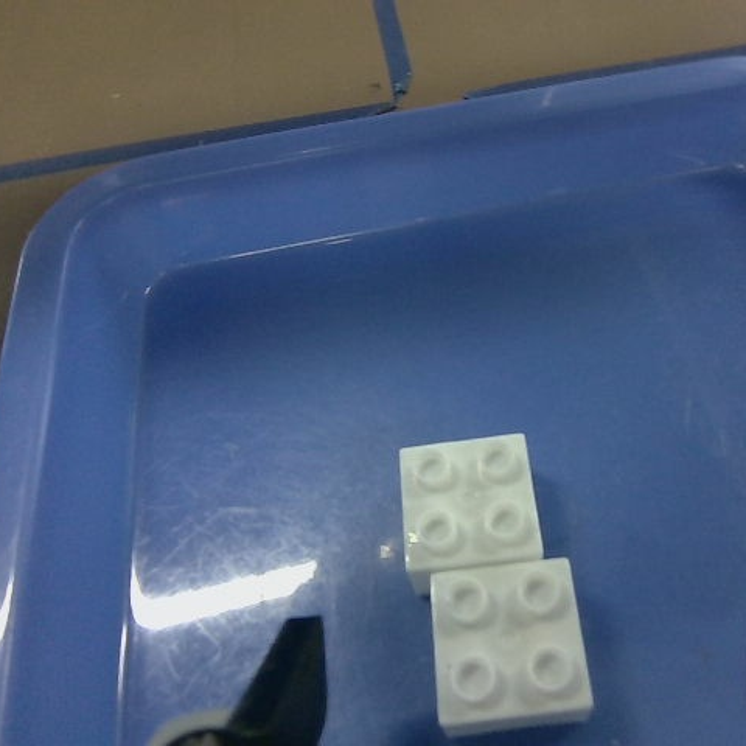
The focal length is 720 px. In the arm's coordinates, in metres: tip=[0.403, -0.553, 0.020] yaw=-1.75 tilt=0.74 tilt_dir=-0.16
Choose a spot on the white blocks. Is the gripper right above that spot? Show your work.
White blocks: at (491, 583)
Going straight down, the gripper lands at: (533, 633)
Error right in the image: about -0.009 m
Error up in the image: about 0.011 m
Image right, in the arm's axes = (cos(yaw), sin(yaw)) = (cos(-1.75), sin(-1.75)) = (-0.178, -0.984)
Image up, in the arm's axes = (-sin(yaw), cos(yaw)) = (0.984, -0.178)
Move = error right * image right + error up * image up = -0.009 * (-0.178, -0.984) + 0.011 * (0.984, -0.178) = (0.012, 0.007) m
New position = tip + move = (0.403, -0.553) + (0.012, 0.007) = (0.415, -0.546) m
Length of the move = sqrt(0.012^2 + 0.007^2) = 0.014 m
Lined up (within 0.02 m)? 0.014 < 0.02, so yes
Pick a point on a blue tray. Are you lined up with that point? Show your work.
Blue tray: at (72, 313)
Going straight down, the gripper lands at: (533, 633)
Error right in the image: about -0.130 m
Error up in the image: about 0.093 m
Image right, in the arm's axes = (cos(yaw), sin(yaw)) = (cos(-1.75), sin(-1.75)) = (-0.178, -0.984)
Image up, in the arm's axes = (-sin(yaw), cos(yaw)) = (0.984, -0.178)
Move = error right * image right + error up * image up = -0.130 * (-0.178, -0.984) + 0.093 * (0.984, -0.178) = (0.115, 0.111) m
New position = tip + move = (0.403, -0.553) + (0.115, 0.111) = (0.518, -0.442) m
Length of the move = sqrt(0.115^2 + 0.111^2) = 0.160 m
Lined up (within 0.02 m)? 0.160 >= 0.02, so no
